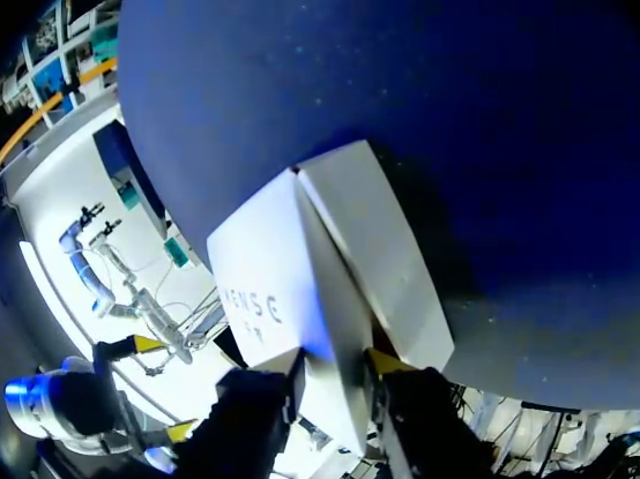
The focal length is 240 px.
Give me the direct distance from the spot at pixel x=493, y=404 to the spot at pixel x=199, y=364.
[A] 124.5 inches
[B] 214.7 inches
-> A
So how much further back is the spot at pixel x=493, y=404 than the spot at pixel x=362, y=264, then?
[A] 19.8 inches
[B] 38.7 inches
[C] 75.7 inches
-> A
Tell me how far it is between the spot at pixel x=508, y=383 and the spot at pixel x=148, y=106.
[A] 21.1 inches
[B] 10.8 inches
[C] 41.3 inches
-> A
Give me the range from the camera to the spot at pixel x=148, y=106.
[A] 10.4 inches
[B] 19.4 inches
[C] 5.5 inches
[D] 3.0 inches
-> A
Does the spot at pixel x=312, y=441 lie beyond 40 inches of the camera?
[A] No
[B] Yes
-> B
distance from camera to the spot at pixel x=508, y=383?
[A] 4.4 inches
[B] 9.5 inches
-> A
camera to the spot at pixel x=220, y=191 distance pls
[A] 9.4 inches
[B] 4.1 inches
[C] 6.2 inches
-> A
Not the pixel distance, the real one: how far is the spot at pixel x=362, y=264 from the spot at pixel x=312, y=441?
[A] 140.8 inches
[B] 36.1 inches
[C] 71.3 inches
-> A
